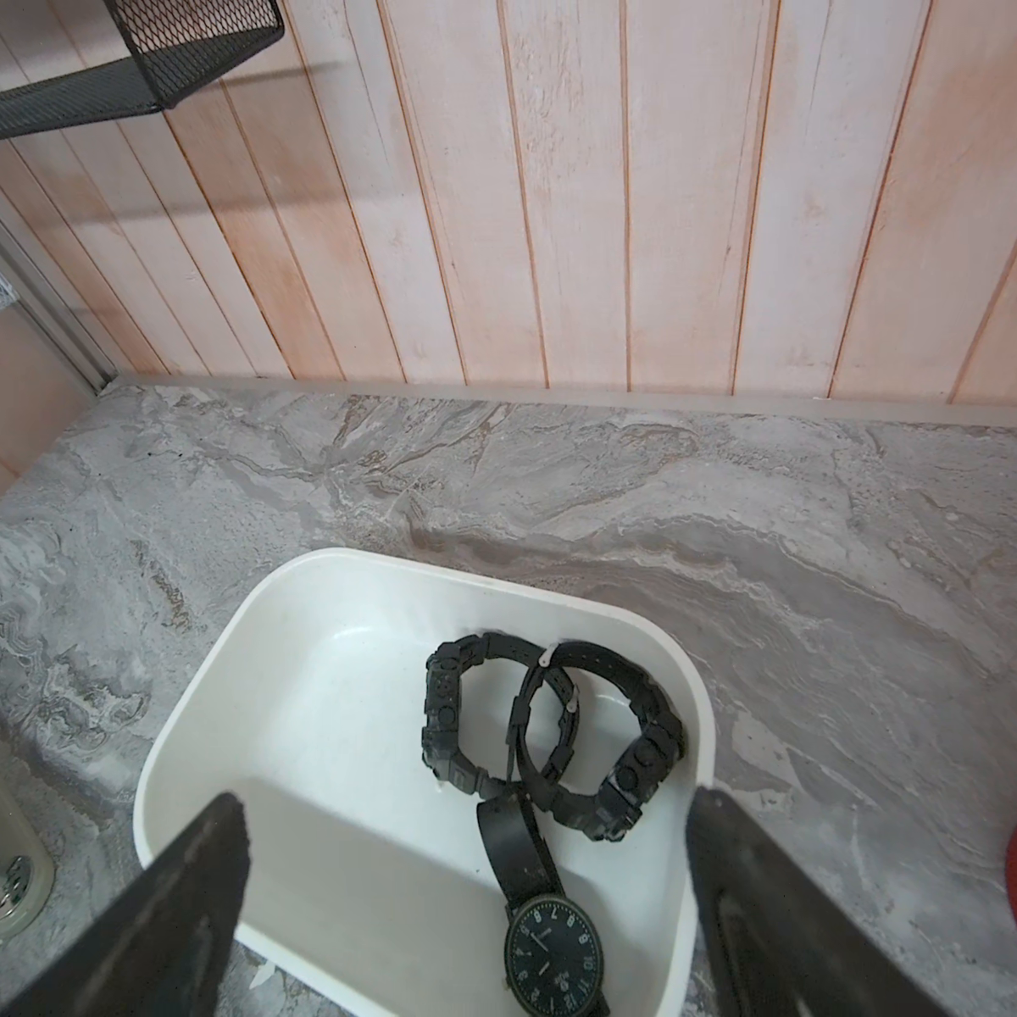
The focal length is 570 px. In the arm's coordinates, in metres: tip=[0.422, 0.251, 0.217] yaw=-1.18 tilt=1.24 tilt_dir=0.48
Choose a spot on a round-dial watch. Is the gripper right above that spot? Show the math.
Round-dial watch: pixel (544, 939)
Spot straight below the gripper: (593, 974)
Gap right in the picture ≈ -0.018 m
Gap up in the picture ≈ 0.011 m
Picture right, in the arm's axes = (cos(yaw), sin(yaw)) = (cos(-1.18), sin(-1.18)) = (0.381, -0.925)
Picture up, in the arm's axes = (-sin(yaw), cos(yaw)) = (0.925, 0.381)
Move = gap right × picture right + gap up × picture up = -0.018 × (0.381, -0.925) + 0.011 × (0.925, 0.381) = (0.003, 0.021) m
Goal = tip + move = (0.422, 0.251) + (0.003, 0.021) = (0.425, 0.272) m
Length of the move = √(0.003² + 0.021²) = 0.021 m
Lined up (within 0.02 m)? 0.021 ≥ 0.02, so no
